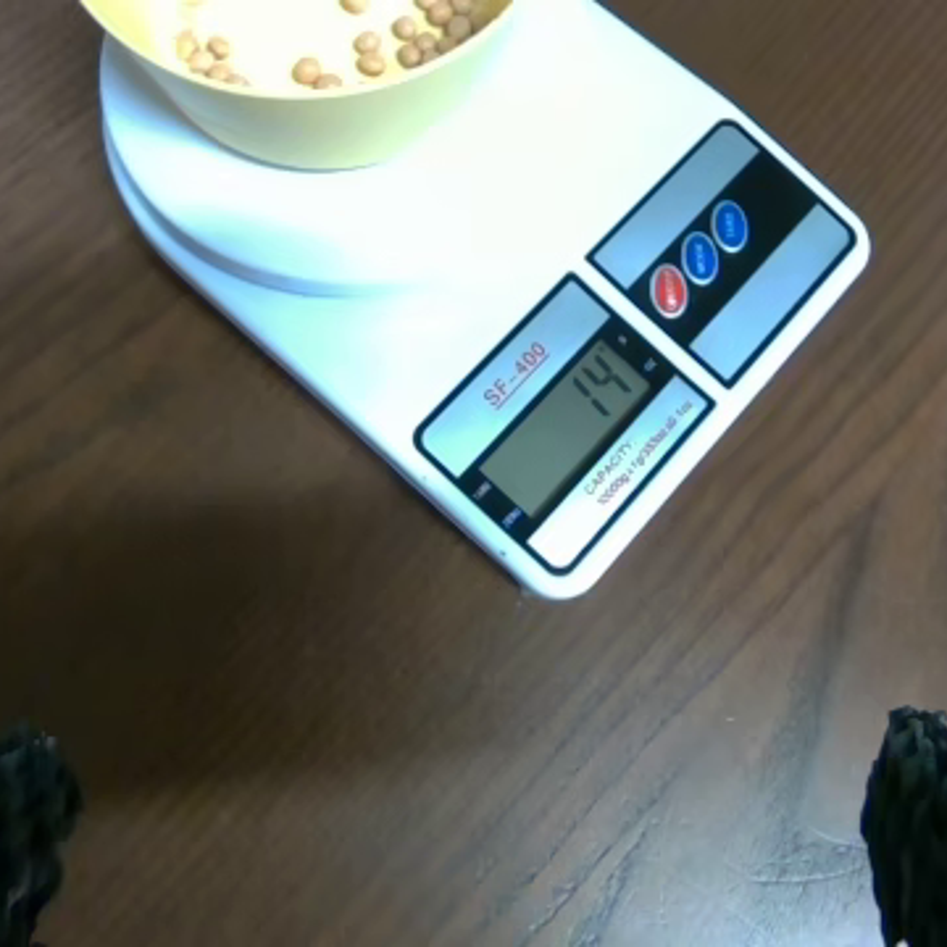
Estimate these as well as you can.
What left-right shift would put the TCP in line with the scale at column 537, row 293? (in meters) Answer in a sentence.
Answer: The lateral move that lines the hand up with the scale is 0.017 meters to the right.
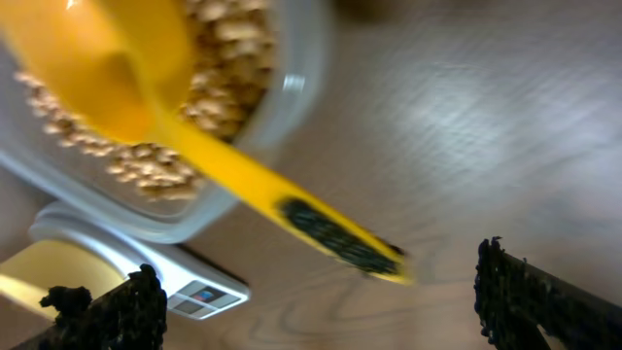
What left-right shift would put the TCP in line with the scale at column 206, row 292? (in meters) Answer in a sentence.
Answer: The lateral move that lines the hand up with the scale is 0.111 meters to the left.
